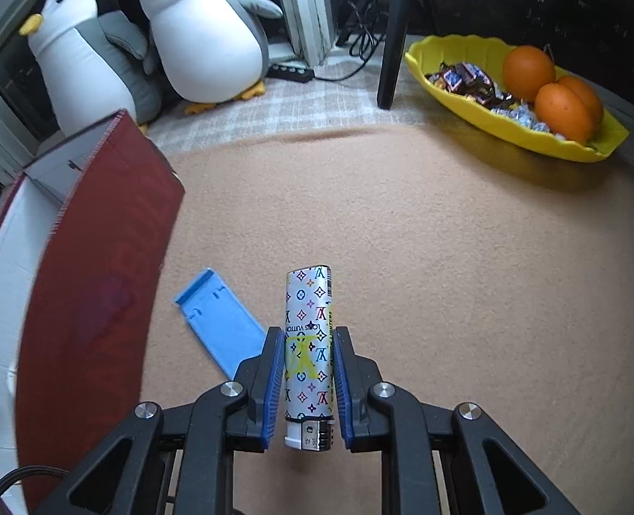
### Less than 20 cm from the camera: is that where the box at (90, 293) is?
Yes.

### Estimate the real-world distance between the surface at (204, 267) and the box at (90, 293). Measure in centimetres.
Roughly 8.8 cm.

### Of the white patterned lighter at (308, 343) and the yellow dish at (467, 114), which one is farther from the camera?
The yellow dish.

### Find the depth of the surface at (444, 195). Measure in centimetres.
Roughly 20.0 cm.

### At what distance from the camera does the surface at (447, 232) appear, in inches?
Roughly 7.3 in.

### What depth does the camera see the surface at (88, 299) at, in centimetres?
Roughly 12.5 cm.

